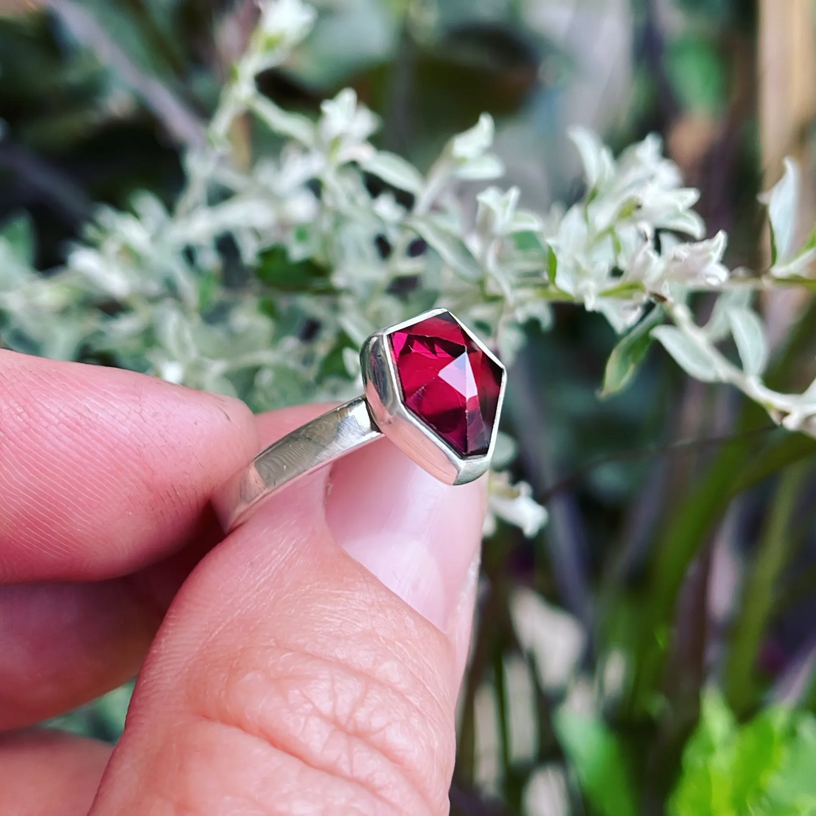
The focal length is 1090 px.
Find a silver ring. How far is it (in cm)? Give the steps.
Position in the image: (396, 406)
Endpoints: (213, 502), (499, 362)
Span in the image = sqrt((499 - 213)^2 + (502 - 362)^2) = 318 px
Physical span ≈ 2.0 cm
Distance = focal length * physical span / span in the image = 1090 * 2.0 / 318 = 6.9 cm
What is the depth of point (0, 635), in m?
0.089
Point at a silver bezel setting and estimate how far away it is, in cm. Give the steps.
Position in the image: (410, 423)
Endpoints: (373, 335), (466, 483)
Span in the image = sqrt((466 - 373)^2 + (483 - 335)^2) = 175 px
Physical span ≈ 1.1 cm
Distance = focal length * physical span / span in the image = 1090 * 1.1 / 175 = 6.9 cm
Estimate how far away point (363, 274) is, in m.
0.086
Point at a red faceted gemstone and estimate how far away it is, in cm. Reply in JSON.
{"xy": [448, 383], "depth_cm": 6.9}
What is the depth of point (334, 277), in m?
0.085
